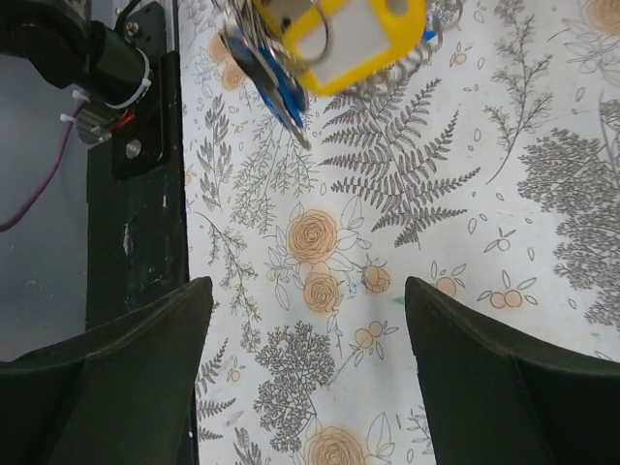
Question: I want to know how far the point at [440, 304] is from the camera.
Answer: The depth is 11.1 centimetres.

Question: What's the z-distance of the point at [515, 224] from the camera?
Answer: I'd say 22.2 centimetres.

Question: How far does the point at [226, 52] lie from the point of view of this shot?
Answer: Roughly 35.6 centimetres from the viewpoint.

Question: From the camera's point of view, is the point at [223, 193] more than 70 centimetres away? Return a boolean.
Answer: False

Question: What's the additional depth of the point at [28, 104] compared with the point at [459, 263]?
Answer: The point at [28, 104] is farther by 26.5 centimetres.

